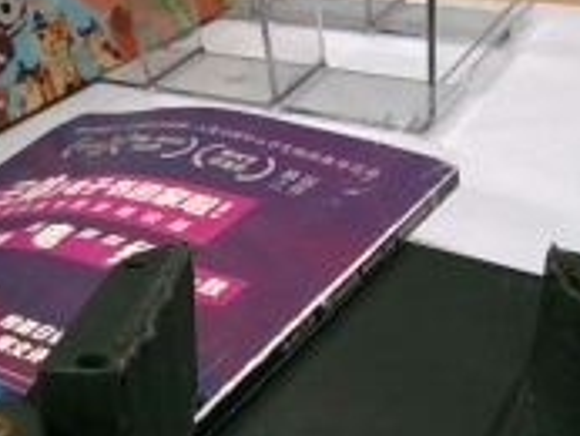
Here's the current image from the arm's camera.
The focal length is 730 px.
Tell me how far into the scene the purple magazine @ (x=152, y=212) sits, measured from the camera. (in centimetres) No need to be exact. 21
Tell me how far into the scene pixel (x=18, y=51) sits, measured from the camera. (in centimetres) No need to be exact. 38
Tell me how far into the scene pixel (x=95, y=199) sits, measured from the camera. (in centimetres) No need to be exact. 22
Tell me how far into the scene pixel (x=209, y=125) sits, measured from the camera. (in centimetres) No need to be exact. 25
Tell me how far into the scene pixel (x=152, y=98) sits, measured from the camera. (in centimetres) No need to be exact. 39
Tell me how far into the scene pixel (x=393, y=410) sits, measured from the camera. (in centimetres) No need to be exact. 15
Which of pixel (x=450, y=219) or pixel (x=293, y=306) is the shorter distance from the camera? pixel (x=293, y=306)
